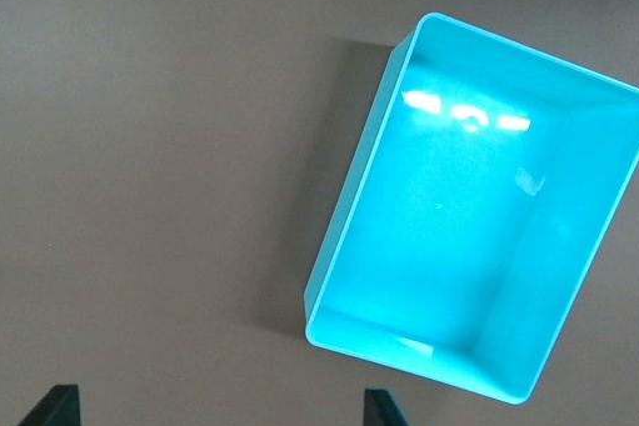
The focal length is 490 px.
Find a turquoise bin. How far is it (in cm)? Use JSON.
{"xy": [498, 153], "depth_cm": 53.9}
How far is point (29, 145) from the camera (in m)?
0.517
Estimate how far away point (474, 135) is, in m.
0.535
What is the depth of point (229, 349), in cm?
56.6
